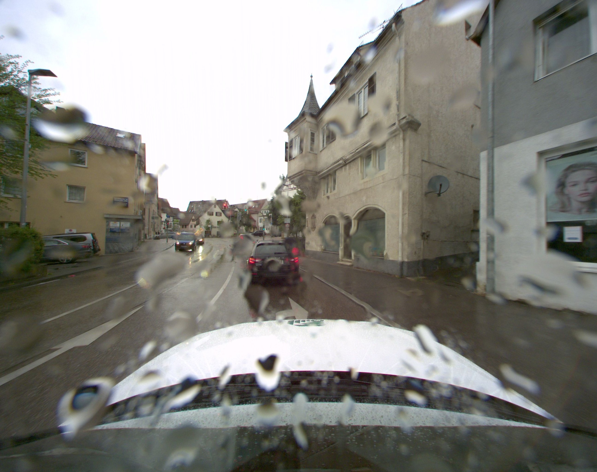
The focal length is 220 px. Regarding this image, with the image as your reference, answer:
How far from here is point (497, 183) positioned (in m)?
5.40

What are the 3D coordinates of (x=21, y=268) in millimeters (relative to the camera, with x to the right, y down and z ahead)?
(-9701, 1135, 7705)

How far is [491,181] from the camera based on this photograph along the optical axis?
526 cm

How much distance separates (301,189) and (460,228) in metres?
9.73

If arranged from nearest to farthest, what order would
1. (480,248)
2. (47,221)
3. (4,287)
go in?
(480,248) < (4,287) < (47,221)

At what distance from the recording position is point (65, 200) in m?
17.1

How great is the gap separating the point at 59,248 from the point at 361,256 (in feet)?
52.9

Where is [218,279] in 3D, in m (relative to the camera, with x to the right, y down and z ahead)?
(-3.07, 1.61, 8.10)

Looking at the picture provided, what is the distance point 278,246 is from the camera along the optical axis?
6.83 meters

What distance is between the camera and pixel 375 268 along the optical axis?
31.0ft

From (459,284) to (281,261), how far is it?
17.9ft

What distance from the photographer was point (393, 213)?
8.57m

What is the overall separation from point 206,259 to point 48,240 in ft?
25.9

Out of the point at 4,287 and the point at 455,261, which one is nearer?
the point at 4,287

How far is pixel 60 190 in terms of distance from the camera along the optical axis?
16.9m

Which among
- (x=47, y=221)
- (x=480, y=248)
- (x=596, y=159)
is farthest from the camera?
(x=47, y=221)

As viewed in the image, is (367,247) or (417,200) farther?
(367,247)

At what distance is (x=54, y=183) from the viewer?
1669 centimetres

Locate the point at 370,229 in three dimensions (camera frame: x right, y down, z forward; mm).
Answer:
(3248, -247, 10704)

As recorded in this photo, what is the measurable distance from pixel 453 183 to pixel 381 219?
132 inches

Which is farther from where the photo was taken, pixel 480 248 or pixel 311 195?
pixel 311 195

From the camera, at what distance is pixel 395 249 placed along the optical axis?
8.42 m

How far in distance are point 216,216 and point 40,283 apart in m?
67.4
